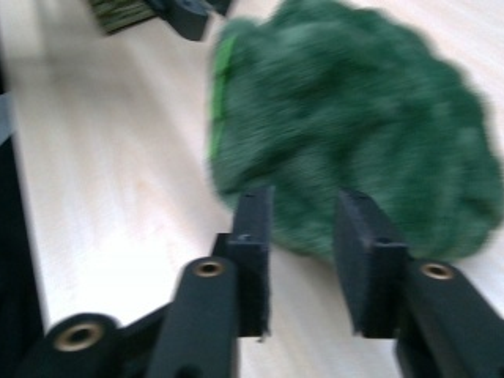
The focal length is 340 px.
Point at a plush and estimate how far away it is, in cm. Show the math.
Pixel: (361, 134)
Opposite edges: (211, 130), (487, 130)
Apparent size = 487 - 211 = 276 px
Actual size ≈ 11.9 cm
Distance from the camera = focal length × actual size / apparent size = 340 × 11.9 / 276 = 14.7 cm
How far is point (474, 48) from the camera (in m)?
0.255
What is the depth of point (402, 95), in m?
0.136
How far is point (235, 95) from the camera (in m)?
0.124
